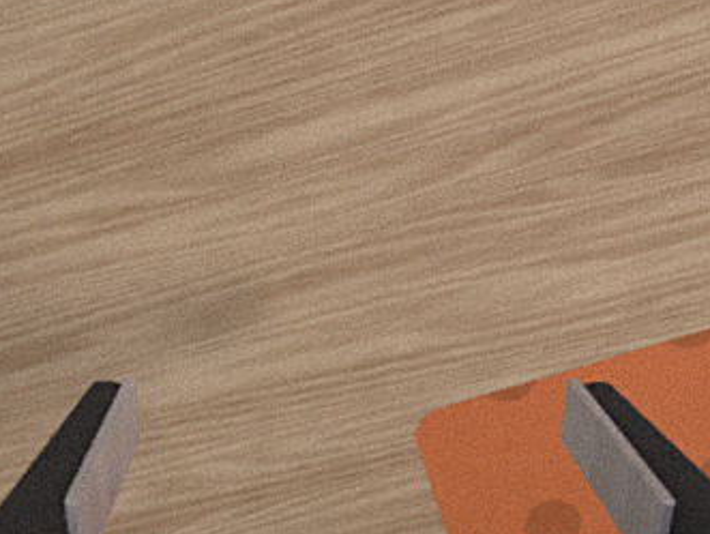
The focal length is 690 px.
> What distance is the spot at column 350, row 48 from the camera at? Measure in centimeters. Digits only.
19.0
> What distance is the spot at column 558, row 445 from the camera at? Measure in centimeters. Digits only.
23.3
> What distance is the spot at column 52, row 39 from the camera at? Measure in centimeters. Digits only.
18.5
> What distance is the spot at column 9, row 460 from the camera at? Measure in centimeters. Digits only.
22.6
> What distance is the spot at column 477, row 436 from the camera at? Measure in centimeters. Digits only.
23.1
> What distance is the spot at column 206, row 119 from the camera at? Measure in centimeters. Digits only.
19.4
